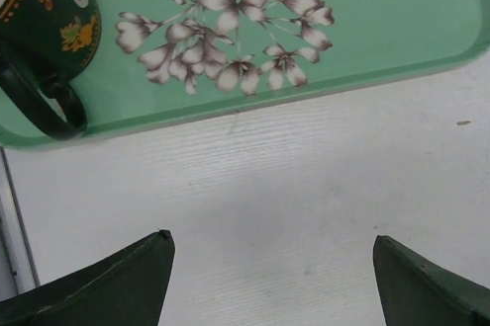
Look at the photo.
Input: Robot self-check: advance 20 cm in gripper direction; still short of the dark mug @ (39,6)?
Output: nope
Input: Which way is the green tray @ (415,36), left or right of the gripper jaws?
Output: right
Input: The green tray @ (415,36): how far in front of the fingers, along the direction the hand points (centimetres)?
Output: 24.2
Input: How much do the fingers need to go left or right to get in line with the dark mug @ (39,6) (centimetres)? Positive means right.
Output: -14.2
